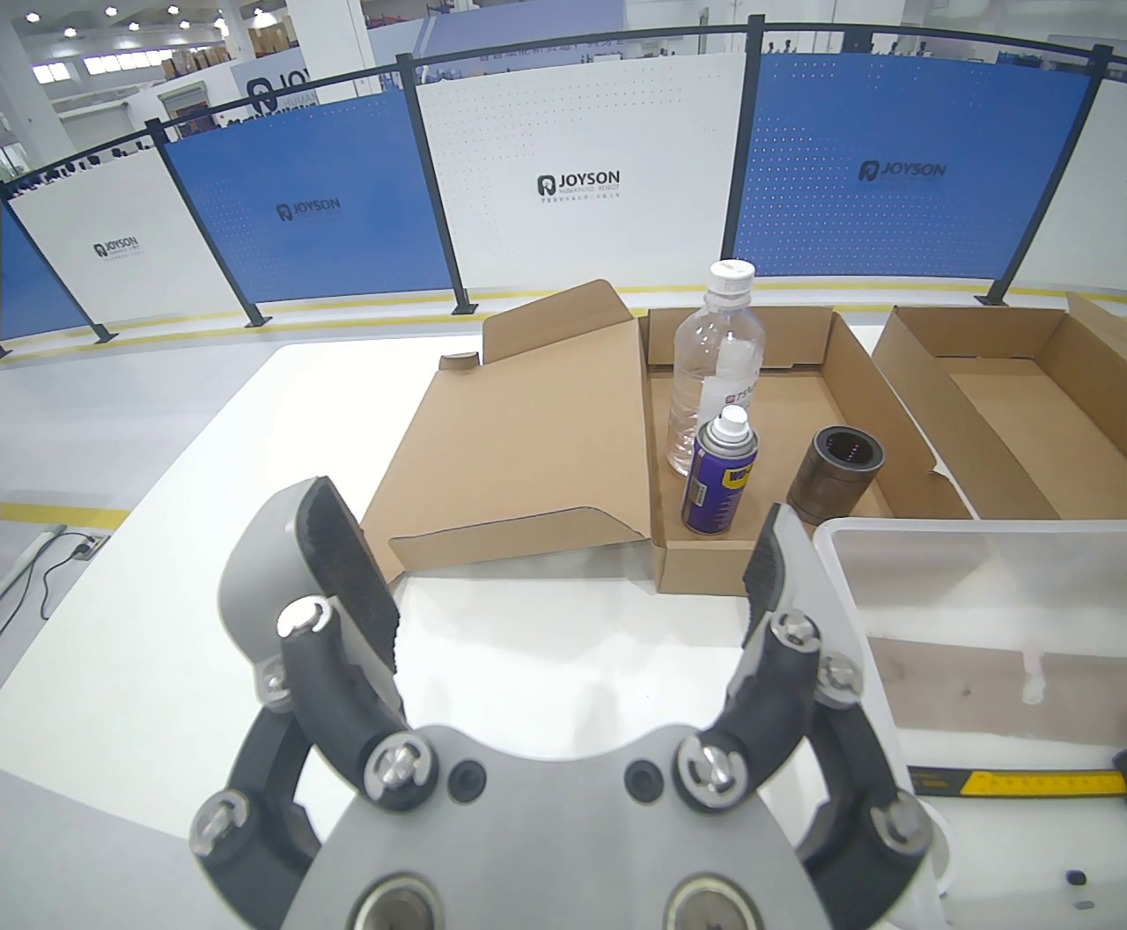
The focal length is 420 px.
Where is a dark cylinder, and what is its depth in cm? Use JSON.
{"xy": [855, 460], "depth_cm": 32.7}
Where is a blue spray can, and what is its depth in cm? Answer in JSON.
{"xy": [725, 446], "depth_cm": 28.9}
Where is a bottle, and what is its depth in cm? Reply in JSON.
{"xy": [718, 347], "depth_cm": 30.0}
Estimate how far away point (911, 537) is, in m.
0.24
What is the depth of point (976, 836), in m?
0.20
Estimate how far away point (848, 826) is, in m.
0.06
